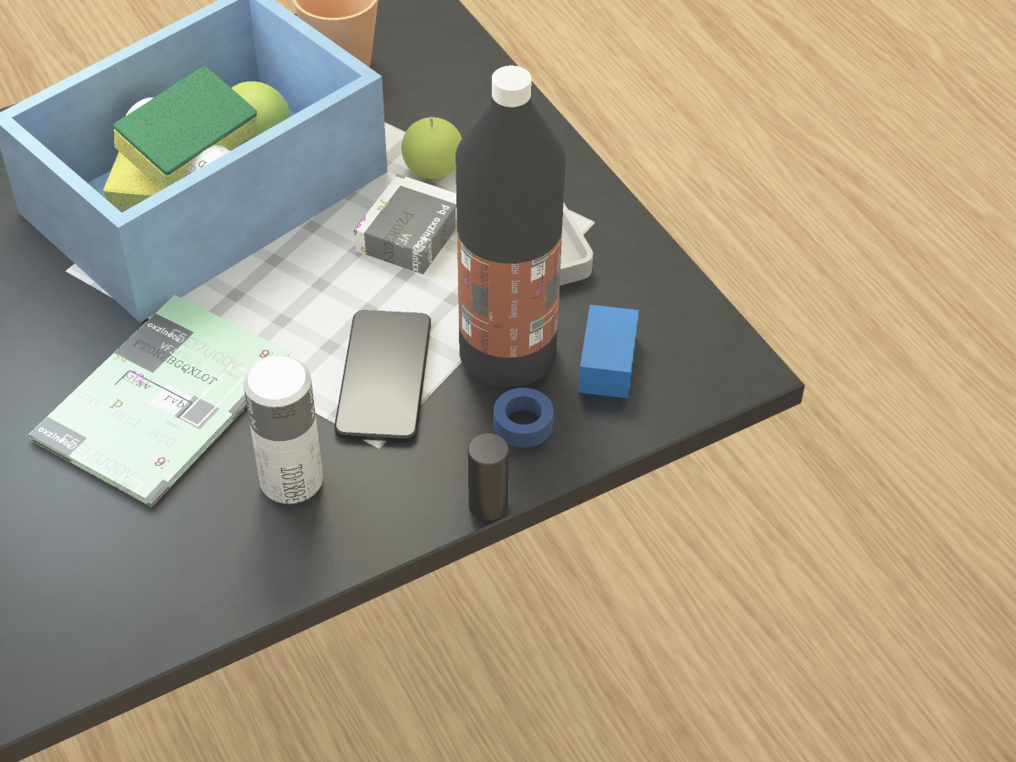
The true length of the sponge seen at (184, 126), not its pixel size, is 0.12 m.
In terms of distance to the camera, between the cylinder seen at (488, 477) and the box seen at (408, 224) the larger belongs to the box.
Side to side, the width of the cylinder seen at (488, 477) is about 0.03 m.
